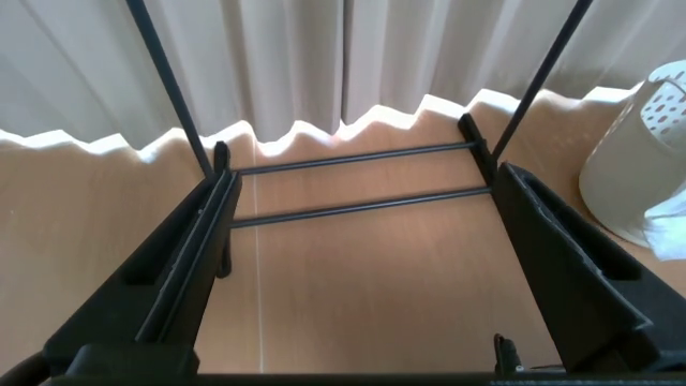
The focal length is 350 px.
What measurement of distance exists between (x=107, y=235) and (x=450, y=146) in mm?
994

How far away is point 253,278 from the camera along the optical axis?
844 millimetres

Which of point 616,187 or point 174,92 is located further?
point 616,187

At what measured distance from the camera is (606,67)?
109.2 centimetres

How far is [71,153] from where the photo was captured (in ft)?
3.545

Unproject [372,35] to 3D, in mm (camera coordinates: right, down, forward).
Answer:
(80, -393, 879)

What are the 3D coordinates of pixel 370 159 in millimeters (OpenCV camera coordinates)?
(89, -99, 1051)

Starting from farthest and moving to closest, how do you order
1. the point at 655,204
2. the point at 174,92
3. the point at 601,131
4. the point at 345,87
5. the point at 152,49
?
1. the point at 601,131
2. the point at 345,87
3. the point at 655,204
4. the point at 174,92
5. the point at 152,49

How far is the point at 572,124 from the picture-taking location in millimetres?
1159

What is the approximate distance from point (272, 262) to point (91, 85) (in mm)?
612

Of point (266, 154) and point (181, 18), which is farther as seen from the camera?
point (266, 154)

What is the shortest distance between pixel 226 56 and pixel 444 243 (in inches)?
28.36

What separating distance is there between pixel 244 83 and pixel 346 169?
1.194 ft

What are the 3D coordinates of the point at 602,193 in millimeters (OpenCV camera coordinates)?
(666, 3, 883)

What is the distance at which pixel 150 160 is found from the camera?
1.068 metres

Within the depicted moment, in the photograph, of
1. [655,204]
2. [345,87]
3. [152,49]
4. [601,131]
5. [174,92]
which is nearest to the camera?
[152,49]

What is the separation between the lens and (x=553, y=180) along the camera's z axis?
3.329 feet

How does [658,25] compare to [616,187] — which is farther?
[658,25]

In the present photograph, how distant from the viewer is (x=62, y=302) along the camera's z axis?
813mm

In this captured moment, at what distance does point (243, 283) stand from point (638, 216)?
934 millimetres

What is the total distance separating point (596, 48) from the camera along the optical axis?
104.2cm

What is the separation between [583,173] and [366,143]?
0.616m

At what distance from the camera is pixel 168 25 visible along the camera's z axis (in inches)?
30.13
